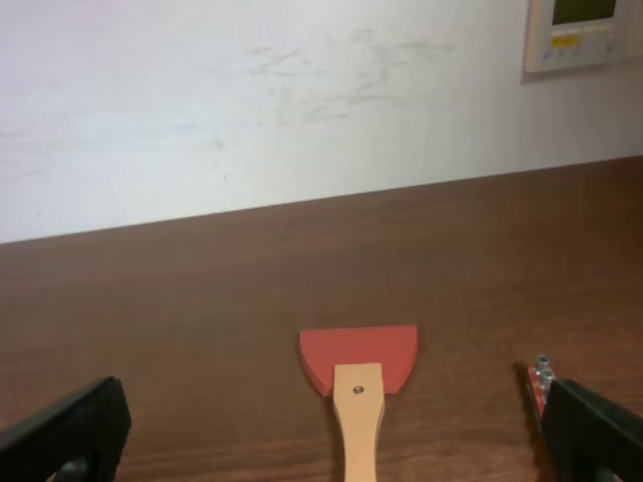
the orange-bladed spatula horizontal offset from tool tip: right by 2 cm
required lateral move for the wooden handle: right
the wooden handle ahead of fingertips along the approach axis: 16 cm
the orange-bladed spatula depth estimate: 33 cm
